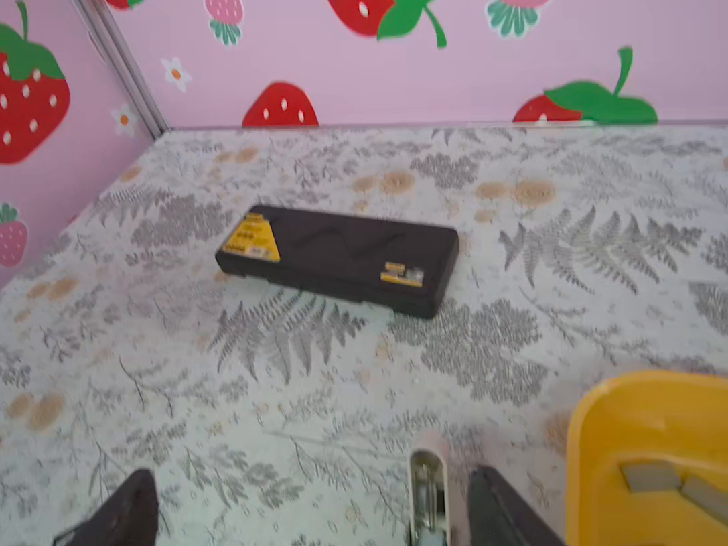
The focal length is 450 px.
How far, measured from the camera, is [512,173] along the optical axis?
1.659 ft

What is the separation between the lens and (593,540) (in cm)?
27.7

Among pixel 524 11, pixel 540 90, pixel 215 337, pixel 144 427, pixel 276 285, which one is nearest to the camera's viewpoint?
pixel 144 427

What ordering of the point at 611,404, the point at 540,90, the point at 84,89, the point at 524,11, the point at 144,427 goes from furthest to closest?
the point at 84,89
the point at 540,90
the point at 524,11
the point at 144,427
the point at 611,404

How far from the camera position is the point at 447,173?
53.0 centimetres

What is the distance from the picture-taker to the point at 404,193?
20.56 inches

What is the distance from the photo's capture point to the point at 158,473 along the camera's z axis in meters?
0.356

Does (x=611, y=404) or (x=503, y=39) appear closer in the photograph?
(x=611, y=404)

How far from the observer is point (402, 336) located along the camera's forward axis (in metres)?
0.396

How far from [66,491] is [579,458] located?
38.1 cm

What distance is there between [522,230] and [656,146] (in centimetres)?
17.1

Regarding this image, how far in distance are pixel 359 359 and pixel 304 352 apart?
5.2 cm

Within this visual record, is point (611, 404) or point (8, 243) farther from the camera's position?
point (8, 243)

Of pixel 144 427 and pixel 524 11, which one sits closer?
pixel 144 427

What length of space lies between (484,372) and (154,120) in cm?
74.8

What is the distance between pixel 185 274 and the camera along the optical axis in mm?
511

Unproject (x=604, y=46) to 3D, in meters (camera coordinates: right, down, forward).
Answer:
(0.257, -0.231, 0.505)

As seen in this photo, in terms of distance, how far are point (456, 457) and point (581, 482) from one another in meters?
0.089

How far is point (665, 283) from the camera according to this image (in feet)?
1.253

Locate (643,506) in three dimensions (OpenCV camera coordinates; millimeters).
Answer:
(156, 122, 286)

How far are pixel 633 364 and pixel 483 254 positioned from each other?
144 millimetres

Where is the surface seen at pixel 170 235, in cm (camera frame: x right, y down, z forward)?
(-25.8, -4.7, 56.9)

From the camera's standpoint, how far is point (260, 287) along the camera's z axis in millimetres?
470
